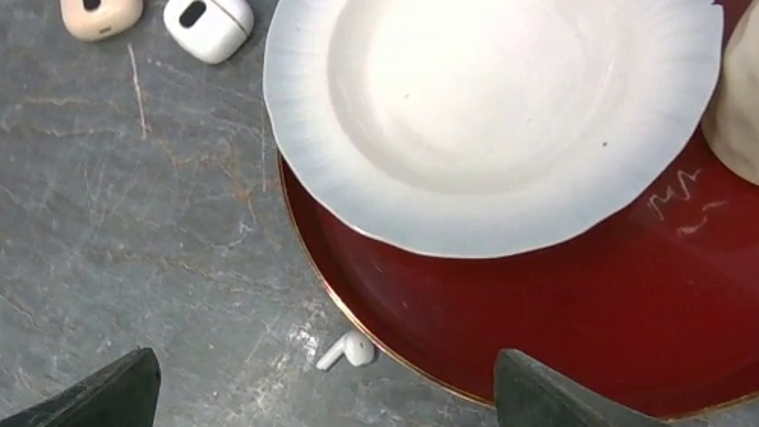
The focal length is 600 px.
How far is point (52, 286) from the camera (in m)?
0.358
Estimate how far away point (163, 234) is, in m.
0.347
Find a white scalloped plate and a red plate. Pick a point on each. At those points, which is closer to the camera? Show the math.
White scalloped plate: pixel (485, 81), depth: about 30.1 cm
Red plate: pixel (680, 309), depth: about 27.2 cm
Compare the depths: 27.2 < 30.1
Answer: red plate
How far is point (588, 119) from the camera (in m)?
0.271
